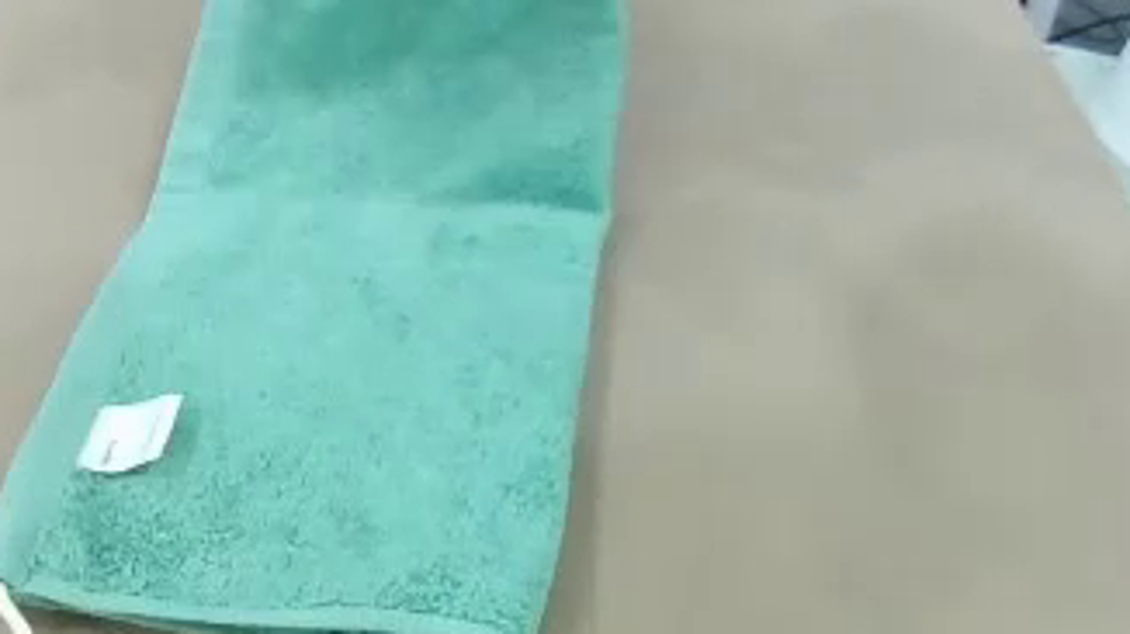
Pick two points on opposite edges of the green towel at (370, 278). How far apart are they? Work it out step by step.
True span: about 17.9 cm
Opposite edges: (140, 230), (588, 324)
Apparent span = sqrt((588 - 140)^2 + (324 - 230)^2) = 458 px
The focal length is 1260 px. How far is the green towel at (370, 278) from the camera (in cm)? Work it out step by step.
Distance from the camera = focal length * true span / apparent span = 1260 * 17.9 / 458 = 49.2 cm
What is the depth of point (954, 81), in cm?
59.8
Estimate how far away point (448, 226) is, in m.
0.484
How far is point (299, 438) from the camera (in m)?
0.418
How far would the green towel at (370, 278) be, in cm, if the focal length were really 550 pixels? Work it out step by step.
Distance from the camera = focal length * true span / apparent span = 550 * 17.9 / 458 = 21.5 cm
